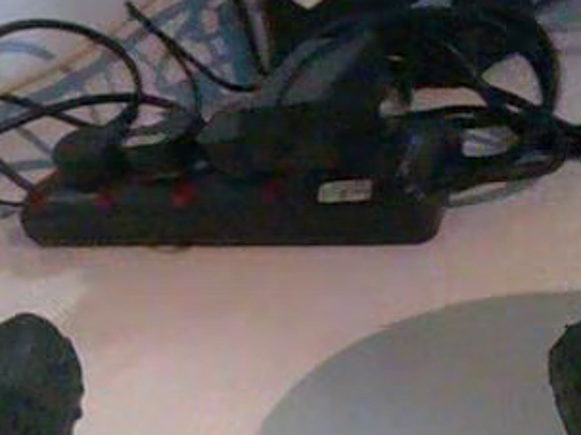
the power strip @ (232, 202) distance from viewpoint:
37.6 centimetres.
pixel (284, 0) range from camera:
49.7 centimetres.
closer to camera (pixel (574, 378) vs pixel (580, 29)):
Pixel (574, 378).
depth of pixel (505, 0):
49.6 centimetres.
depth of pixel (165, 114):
43.3 centimetres.
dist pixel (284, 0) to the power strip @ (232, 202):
17.5 centimetres.
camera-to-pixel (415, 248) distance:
34.0 centimetres.
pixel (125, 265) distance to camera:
40.5 centimetres.
